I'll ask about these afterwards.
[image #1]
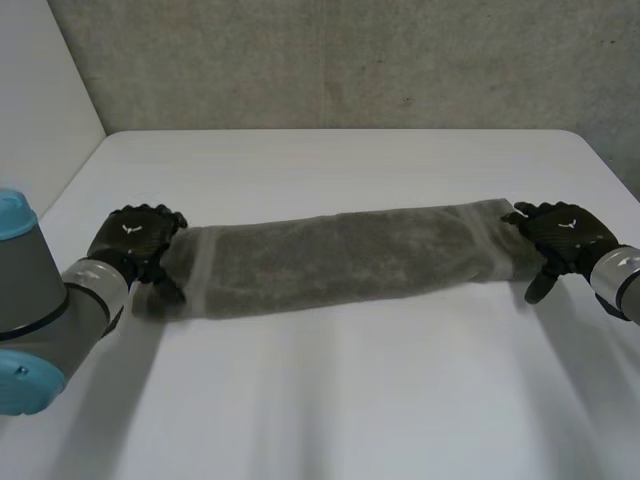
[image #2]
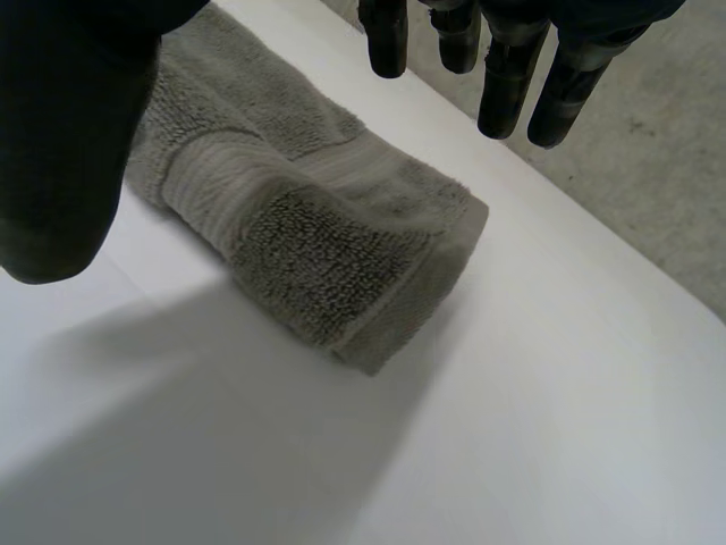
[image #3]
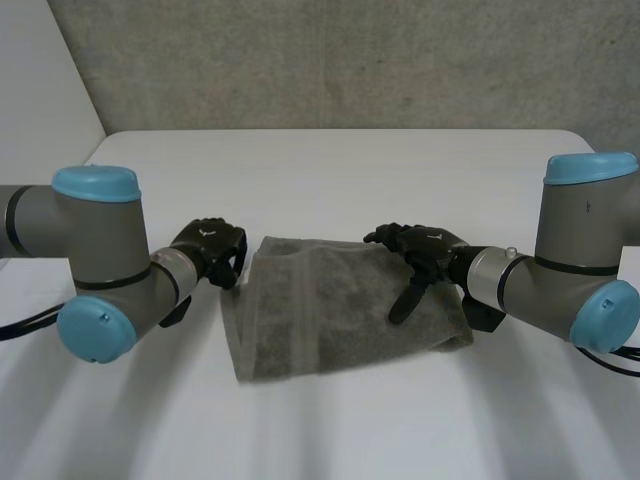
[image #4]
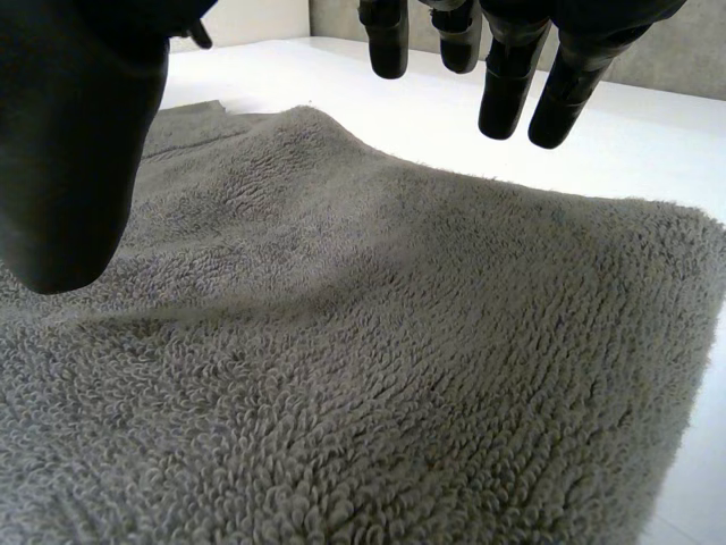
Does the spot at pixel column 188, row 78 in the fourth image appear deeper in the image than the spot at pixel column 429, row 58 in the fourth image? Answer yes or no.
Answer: no
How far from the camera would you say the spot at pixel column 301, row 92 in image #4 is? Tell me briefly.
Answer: Around 47.5 cm.
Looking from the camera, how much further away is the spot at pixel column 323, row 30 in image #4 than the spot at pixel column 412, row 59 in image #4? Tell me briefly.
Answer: 20.8 cm more distance.
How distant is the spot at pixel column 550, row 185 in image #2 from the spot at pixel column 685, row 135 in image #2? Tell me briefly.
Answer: It comes to 14.8 cm.
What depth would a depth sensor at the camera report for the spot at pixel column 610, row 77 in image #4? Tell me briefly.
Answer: Its depth is about 55.6 cm.
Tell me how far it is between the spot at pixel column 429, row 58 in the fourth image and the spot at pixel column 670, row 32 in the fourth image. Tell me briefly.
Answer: About 30.3 cm apart.
